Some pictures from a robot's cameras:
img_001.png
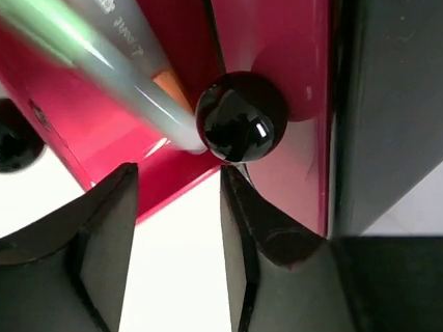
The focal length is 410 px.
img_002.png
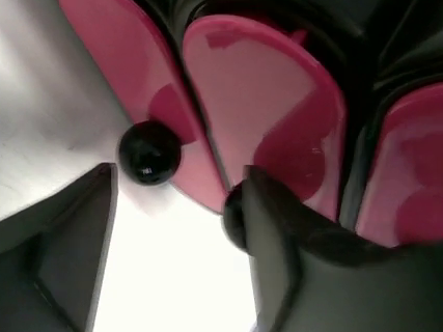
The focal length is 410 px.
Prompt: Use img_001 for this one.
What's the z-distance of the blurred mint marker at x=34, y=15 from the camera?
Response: The camera is 5.5 in from the blurred mint marker at x=34, y=15.

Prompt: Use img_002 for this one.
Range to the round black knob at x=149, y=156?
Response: Approximately 7.0 in.

